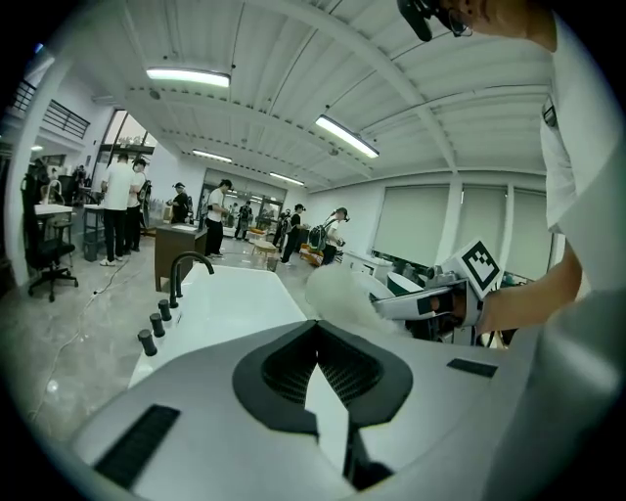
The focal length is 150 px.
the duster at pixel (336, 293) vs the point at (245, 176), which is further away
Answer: point at (245, 176)
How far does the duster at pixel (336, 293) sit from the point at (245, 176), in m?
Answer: 5.69
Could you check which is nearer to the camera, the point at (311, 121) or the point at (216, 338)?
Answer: point at (216, 338)
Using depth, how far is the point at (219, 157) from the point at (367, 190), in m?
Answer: 4.27
